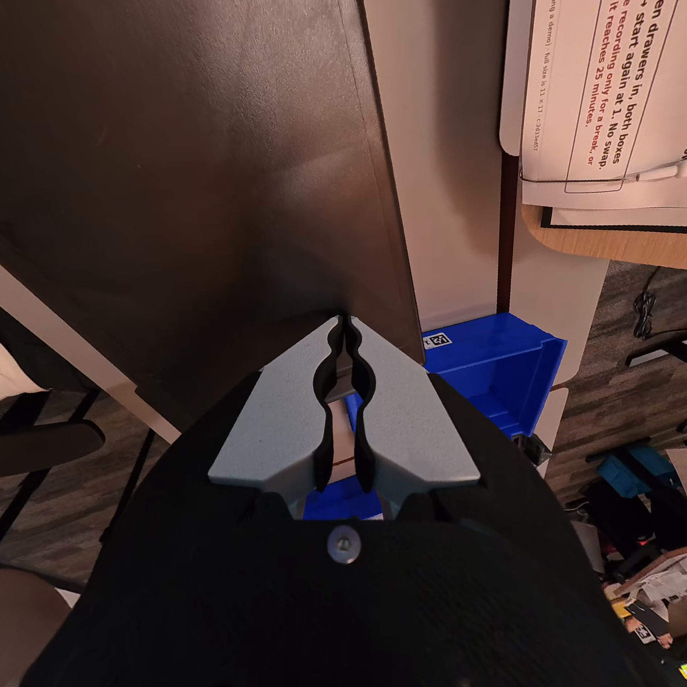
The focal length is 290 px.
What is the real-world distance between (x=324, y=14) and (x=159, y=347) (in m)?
0.146

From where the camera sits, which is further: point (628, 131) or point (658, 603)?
point (658, 603)

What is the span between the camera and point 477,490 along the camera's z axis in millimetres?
62

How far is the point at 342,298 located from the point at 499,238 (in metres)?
0.332

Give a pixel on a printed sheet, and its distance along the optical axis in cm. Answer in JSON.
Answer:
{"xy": [594, 93], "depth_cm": 18.5}

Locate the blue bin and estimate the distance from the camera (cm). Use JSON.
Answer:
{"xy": [502, 371], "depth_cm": 50.5}

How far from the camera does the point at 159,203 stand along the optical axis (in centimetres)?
10.9

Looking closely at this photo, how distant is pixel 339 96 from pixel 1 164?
0.114 m

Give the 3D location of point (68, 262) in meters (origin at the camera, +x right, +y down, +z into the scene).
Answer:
(-0.109, -0.032, 0.114)

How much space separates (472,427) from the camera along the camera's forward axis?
76 mm

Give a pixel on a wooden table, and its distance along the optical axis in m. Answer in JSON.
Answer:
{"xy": [594, 245], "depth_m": 0.244}

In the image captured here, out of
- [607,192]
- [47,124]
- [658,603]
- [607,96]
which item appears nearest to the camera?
[47,124]

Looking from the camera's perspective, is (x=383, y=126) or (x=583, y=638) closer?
(x=583, y=638)

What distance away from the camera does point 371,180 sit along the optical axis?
11.9cm

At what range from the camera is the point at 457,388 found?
1.768ft

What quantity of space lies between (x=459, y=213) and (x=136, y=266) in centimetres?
34.7

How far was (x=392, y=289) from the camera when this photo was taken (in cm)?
15.1

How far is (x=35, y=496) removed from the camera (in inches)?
61.96

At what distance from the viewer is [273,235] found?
12.4 cm

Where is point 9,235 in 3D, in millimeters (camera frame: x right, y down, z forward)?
(-123, -39, 106)
